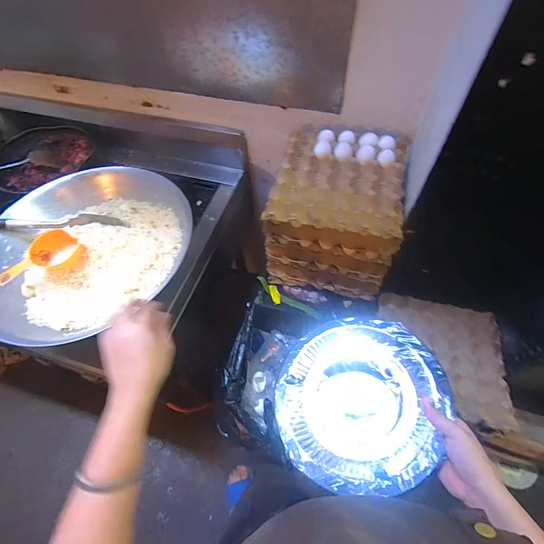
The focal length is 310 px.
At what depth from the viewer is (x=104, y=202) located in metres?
0.825

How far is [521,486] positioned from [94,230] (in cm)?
178.9

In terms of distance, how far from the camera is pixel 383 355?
0.498 meters

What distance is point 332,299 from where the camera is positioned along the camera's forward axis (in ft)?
2.863

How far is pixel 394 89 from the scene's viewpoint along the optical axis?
0.737m

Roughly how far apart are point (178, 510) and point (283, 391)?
1.042m

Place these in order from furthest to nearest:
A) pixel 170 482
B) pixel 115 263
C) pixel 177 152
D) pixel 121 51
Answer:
pixel 170 482 > pixel 177 152 > pixel 121 51 > pixel 115 263

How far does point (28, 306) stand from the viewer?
2.242 feet

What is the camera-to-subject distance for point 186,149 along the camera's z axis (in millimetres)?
986

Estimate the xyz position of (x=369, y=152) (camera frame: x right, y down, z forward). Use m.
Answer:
(0.222, -0.273, 0.710)

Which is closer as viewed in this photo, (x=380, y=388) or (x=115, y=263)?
(x=380, y=388)

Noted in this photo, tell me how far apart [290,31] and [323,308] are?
0.655 m

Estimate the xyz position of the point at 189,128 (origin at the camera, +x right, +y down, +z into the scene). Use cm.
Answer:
(-25.1, -43.6, 94.6)

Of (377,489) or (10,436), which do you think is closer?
(377,489)

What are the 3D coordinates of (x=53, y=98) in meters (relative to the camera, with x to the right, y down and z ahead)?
(-0.704, -0.559, 1.005)

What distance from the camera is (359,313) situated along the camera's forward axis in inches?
33.35

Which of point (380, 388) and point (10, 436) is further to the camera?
point (10, 436)

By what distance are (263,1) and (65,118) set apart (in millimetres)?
771

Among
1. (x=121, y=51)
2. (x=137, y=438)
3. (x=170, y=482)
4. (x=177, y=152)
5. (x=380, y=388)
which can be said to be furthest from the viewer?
(x=170, y=482)

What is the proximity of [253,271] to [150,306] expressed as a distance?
85.2cm

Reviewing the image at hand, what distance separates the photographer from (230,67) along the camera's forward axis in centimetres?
76.8

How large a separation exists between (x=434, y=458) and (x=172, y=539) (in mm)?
1195

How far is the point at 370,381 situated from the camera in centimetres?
49.6
